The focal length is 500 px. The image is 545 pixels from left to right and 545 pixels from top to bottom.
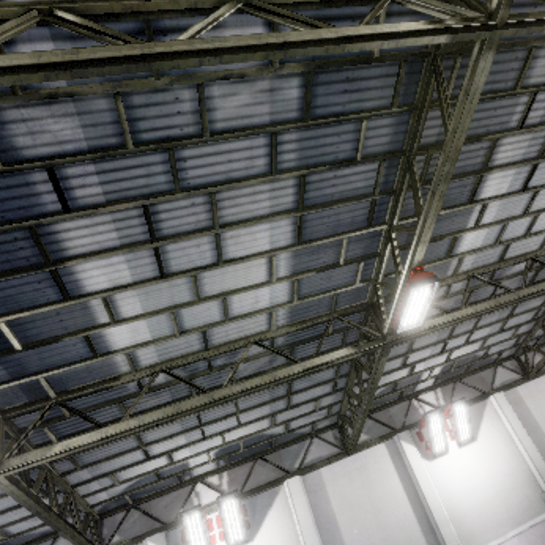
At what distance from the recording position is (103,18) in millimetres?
5197

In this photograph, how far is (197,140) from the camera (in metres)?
6.87

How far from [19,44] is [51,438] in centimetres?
911

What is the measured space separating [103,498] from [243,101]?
13.4 m

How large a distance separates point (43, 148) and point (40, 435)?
7.65 metres

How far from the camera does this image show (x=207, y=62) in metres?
4.77

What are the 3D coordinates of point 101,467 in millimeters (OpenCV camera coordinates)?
(-4058, 4685, 14494)

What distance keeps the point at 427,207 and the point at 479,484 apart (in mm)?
12750

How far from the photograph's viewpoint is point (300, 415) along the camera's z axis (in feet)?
54.1

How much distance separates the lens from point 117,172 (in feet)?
23.2

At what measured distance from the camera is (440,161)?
7.15 m

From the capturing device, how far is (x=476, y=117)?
26.4 ft

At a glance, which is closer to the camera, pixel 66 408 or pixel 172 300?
pixel 172 300

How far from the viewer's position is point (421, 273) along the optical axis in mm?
9146

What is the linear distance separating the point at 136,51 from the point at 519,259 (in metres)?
11.4

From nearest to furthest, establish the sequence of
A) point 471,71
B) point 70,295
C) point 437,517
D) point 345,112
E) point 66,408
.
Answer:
point 471,71
point 345,112
point 70,295
point 66,408
point 437,517

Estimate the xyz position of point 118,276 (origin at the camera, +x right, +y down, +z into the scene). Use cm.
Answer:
(-237, -3, 878)

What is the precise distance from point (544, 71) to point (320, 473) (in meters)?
14.1

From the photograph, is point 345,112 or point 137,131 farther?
point 345,112

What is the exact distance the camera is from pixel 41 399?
11.0 meters

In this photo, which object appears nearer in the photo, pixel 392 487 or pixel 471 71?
pixel 471 71

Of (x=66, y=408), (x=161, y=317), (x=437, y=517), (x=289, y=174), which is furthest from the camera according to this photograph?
(x=437, y=517)

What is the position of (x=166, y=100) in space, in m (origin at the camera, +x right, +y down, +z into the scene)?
(-1.28, -2.17, 6.34)
